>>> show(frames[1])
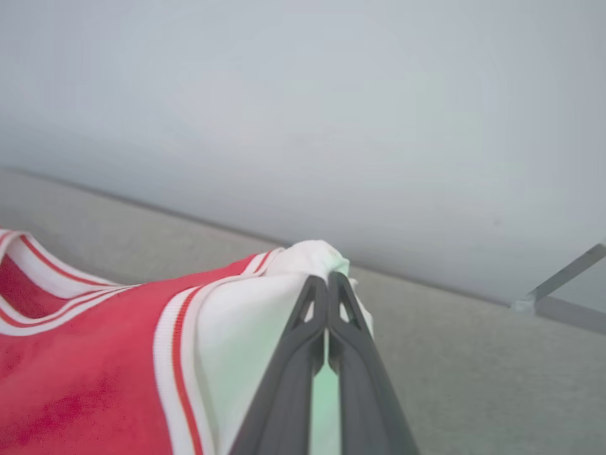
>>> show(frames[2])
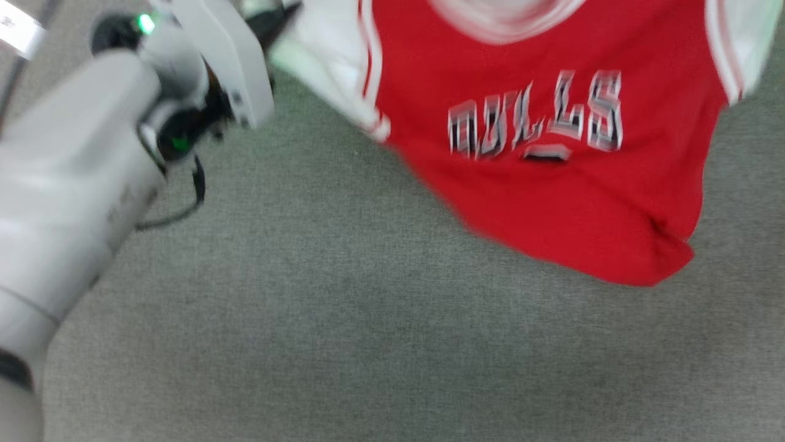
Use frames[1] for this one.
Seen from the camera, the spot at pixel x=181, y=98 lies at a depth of 28.9 centimeters.
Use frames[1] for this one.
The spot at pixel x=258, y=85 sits 25.8 centimeters from the camera.
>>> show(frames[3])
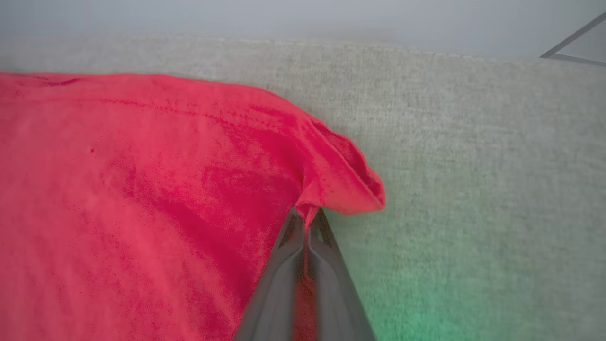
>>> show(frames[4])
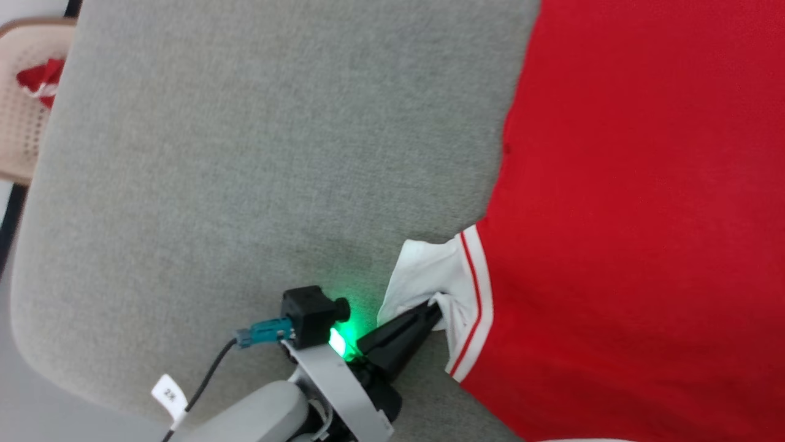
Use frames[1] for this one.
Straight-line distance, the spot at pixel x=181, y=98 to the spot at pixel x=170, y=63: 3.2 centimeters.
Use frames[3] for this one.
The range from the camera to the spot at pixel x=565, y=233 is 10.8 centimeters.
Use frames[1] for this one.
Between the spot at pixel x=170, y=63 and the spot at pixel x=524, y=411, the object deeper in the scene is the spot at pixel x=170, y=63.
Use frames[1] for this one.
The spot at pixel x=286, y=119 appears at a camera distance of 27.8 centimeters.
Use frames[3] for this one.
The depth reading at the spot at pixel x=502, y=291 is 10.4 centimeters.
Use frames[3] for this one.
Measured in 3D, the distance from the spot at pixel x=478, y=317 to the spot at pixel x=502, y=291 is 1.6 centimeters.
